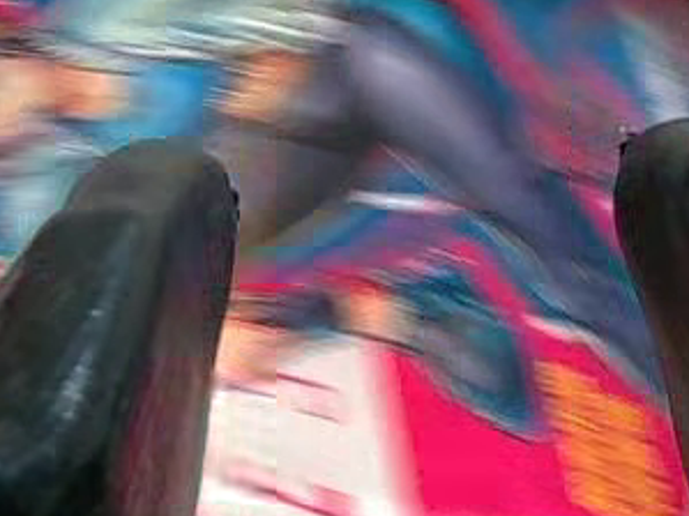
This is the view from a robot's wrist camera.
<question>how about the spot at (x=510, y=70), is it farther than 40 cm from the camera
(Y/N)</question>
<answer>N</answer>
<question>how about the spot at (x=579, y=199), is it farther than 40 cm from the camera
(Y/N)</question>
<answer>N</answer>
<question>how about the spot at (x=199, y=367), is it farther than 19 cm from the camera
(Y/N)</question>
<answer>N</answer>
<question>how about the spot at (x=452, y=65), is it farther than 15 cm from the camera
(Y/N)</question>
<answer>Y</answer>
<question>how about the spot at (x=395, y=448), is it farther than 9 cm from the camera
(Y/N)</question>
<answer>Y</answer>
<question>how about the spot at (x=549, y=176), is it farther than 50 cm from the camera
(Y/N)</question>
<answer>N</answer>
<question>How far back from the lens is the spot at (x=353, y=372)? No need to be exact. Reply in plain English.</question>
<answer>19 cm, roughly.</answer>
